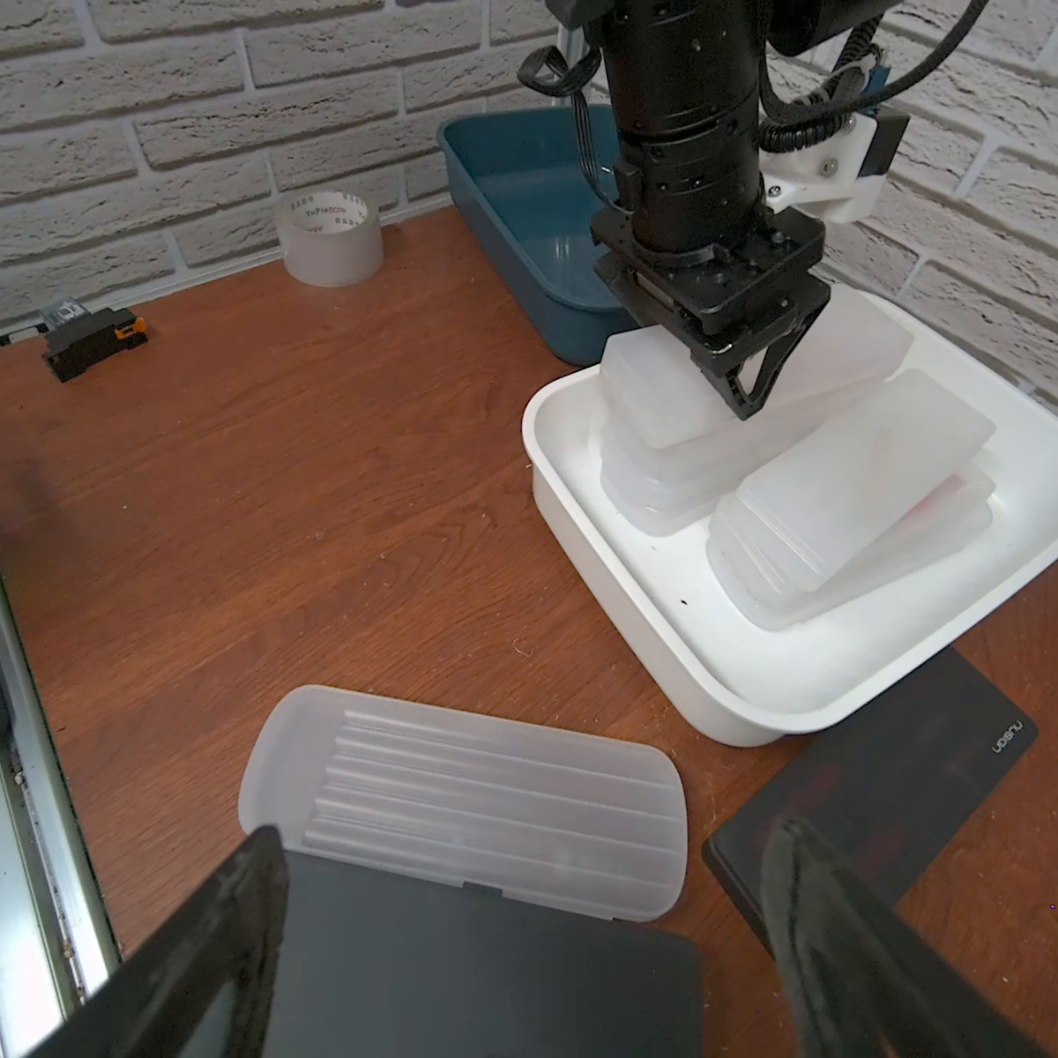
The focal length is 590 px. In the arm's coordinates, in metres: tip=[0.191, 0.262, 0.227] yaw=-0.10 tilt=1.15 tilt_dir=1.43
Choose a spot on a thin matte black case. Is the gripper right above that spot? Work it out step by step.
Thin matte black case: pixel (484, 970)
Where the gripper would land: (489, 966)
Offset right in the picture: about -0.002 m
Offset up in the picture: about -0.001 m
Picture right, in the arm's axes = (cos(yaw), sin(yaw)) = (cos(-0.10), sin(-0.10)) = (0.995, -0.100)
Picture up, in the arm's axes = (-sin(yaw), cos(yaw)) = (0.100, 0.995)
Move = offset right * picture right + offset up * picture up = -0.002 * (0.995, -0.100) + (-0.001) * (0.100, 0.995) = (-0.002, -0.001) m
Target = tip + move = (0.191, 0.262) + (-0.002, -0.001) = (0.189, 0.261) m
Distance to move = sqrt((-0.002)^2 + (-0.001)^2) = 0.002 m
Lined up (within 0.02 m)? 0.002 < 0.02, so yes
